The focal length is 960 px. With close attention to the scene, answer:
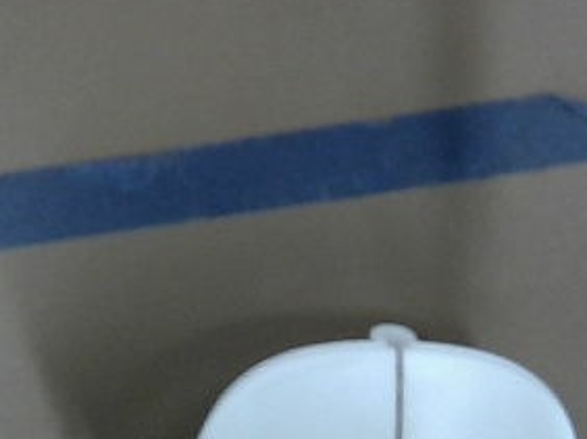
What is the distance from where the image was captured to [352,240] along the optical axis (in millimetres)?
128

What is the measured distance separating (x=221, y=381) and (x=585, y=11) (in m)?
0.068

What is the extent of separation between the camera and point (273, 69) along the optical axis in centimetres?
11.9

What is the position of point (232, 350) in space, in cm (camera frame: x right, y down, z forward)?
(-0.9, 1.8, 13.3)

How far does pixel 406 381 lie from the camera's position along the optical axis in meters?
0.123

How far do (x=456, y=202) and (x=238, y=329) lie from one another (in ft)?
0.112

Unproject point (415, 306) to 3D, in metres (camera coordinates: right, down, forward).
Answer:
(0.017, 0.012, 0.133)

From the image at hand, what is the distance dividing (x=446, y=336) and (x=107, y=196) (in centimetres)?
5.1

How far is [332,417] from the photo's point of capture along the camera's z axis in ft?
0.403

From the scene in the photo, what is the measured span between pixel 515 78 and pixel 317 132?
2.6cm

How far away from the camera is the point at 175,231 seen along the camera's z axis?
126 millimetres

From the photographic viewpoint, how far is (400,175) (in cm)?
12.6

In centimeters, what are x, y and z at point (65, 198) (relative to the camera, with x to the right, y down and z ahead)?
(-2.9, -0.3, 12.3)

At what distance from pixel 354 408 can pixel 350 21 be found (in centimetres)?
4.8

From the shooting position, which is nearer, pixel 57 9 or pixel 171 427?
pixel 57 9

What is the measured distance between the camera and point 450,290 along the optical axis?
133mm

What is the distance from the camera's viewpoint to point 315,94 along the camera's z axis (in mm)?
121

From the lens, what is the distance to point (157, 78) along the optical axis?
0.118m

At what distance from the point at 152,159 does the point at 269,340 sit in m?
0.030
